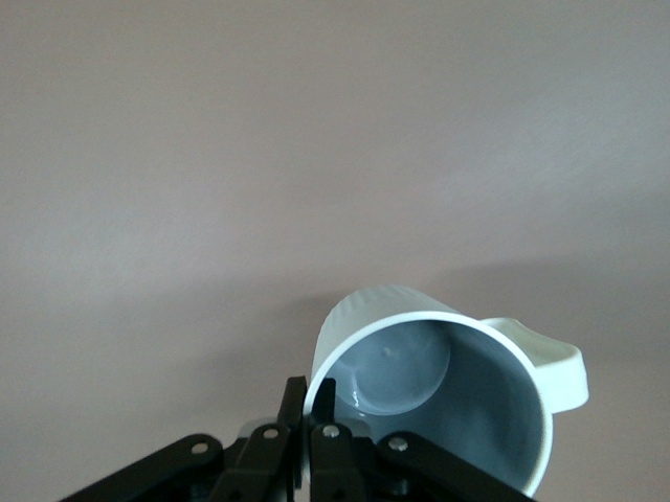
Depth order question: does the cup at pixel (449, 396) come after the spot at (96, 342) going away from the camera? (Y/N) N
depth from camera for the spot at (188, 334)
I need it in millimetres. 337 mm from the camera.
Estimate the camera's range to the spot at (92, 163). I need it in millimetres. Estimated at 336 mm.
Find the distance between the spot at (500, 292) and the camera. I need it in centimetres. Approximately 30.7 cm.
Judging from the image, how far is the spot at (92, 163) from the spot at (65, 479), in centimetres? Somewhere around 28.2 cm.
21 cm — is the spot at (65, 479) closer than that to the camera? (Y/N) N
